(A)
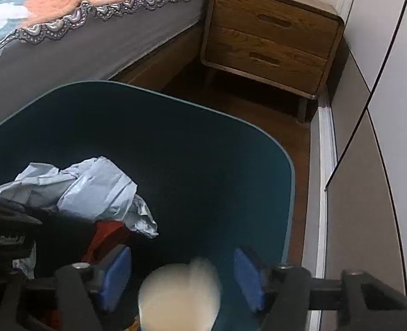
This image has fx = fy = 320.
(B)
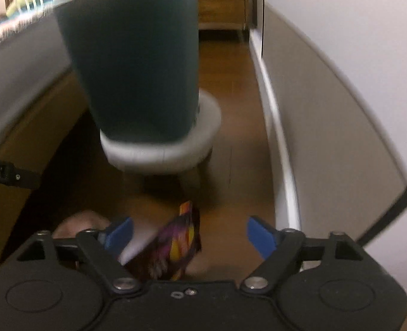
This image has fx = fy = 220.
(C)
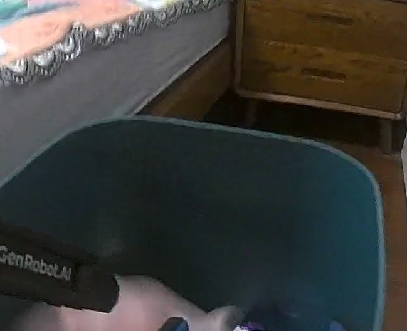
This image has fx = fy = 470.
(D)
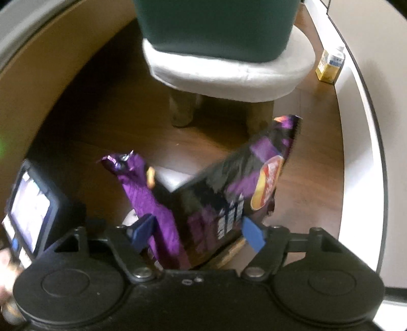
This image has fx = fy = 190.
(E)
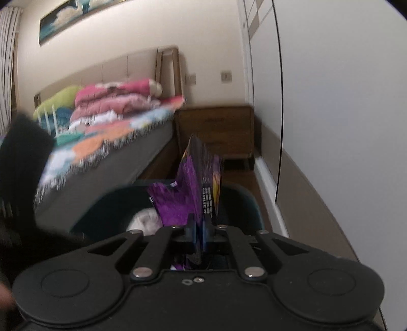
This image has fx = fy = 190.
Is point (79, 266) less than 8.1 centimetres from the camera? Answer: Yes
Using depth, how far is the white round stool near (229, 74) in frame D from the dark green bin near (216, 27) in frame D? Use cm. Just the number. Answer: 5.1
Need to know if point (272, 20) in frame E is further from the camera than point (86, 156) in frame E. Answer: Yes
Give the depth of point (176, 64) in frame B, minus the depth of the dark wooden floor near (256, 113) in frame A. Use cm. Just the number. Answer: -93.0
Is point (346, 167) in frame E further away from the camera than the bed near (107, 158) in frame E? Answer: No
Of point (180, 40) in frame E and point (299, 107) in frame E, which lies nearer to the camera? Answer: point (299, 107) in frame E
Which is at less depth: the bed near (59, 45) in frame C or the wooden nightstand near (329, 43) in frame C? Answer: bed
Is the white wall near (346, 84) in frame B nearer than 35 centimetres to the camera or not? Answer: Yes
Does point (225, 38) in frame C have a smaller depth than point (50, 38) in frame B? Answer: No
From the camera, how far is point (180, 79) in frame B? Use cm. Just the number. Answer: 30.2
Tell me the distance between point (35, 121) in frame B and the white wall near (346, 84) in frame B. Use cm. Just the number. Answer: 51.7
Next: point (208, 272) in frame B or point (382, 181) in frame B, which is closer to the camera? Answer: point (382, 181) in frame B
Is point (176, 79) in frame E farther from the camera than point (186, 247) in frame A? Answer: Yes
